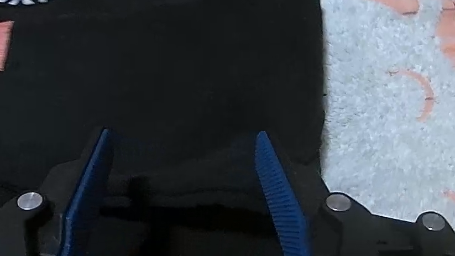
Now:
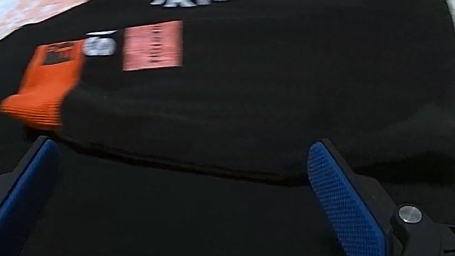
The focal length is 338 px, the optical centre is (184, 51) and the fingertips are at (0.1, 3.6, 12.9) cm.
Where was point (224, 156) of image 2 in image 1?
[10, 172]
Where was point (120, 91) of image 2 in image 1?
out of view
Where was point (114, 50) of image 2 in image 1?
out of view
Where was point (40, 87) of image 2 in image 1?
out of view
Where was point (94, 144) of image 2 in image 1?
out of view
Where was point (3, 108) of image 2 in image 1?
out of view
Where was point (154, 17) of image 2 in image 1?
out of view
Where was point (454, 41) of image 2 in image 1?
[318, 47]
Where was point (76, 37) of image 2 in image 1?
out of view
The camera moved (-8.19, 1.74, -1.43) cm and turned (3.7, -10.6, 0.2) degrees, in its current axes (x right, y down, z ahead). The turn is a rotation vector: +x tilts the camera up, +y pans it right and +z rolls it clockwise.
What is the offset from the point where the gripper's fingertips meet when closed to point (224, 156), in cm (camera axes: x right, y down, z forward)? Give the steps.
In image 1: (10, 172)
Lens distortion: too large to triangulate
Estimated depth ≈ 17.2 cm
Right of the camera ≈ 2.1 cm
Down from the camera ≈ 5.5 cm
From the fingertips = (right, down, depth) − fingertips = (2.1, 5.5, 17.2) − (0.1, 3.6, 12.9) = (2.0, 1.9, 4.3) cm
If I closed now, would that point be between the fingertips? no
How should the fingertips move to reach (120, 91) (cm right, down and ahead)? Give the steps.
In image 1: out of view, so can't triangulate
Estimated depth ≈ 22.9 cm
Right of the camera = (x − centre x) × depth ÷ focal length = (120 − 184) × 22.9 ÷ 338 = -4.3 cm
Down from the camera = (y − centre y) × depth ÷ focal length = (91 − 51) × 22.9 ÷ 338 = 2.7 cm
From the fingertips = (right, down, depth) − fingertips = (-4.3, 2.7, 22.9) − (0.1, 3.6, 12.9) = (-4.4, -0.9, 10.0) cm
If I closed now, would that point be between the fingertips? no
